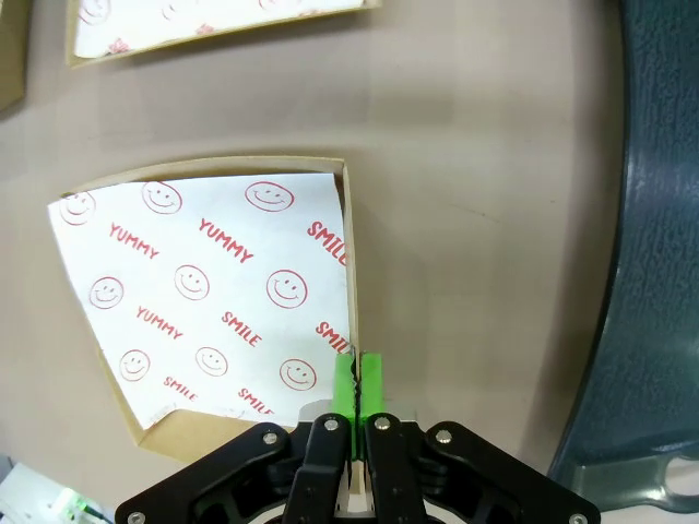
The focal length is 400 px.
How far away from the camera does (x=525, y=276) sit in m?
0.152

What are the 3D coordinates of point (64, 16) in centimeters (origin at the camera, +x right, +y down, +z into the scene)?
(-15.0, -13.2, 13.3)

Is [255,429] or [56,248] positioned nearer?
[255,429]

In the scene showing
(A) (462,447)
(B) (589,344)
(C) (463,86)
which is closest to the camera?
(A) (462,447)

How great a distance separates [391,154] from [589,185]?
0.263 ft

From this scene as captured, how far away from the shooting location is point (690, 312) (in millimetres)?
144

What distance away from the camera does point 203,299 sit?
15.9cm

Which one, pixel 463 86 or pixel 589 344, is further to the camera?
pixel 589 344

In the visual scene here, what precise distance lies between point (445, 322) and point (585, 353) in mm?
72

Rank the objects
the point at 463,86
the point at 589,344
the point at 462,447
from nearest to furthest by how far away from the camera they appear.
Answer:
the point at 462,447
the point at 463,86
the point at 589,344

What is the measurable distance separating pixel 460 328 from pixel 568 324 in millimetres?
50

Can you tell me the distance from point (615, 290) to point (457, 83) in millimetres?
109

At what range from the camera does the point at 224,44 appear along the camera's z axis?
136 millimetres

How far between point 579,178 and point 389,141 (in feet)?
0.251

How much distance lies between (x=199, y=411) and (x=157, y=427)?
31 millimetres

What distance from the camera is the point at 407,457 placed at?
0.088 meters

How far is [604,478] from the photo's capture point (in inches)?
6.83

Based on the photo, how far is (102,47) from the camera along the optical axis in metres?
0.123

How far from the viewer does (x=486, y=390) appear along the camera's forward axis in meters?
0.171

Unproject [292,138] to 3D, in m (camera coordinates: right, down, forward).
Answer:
(-0.024, -0.051, 0.146)

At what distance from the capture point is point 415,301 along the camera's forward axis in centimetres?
16.1

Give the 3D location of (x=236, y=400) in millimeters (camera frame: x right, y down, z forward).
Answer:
(-58, 64, 183)

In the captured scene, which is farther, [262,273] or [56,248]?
[56,248]
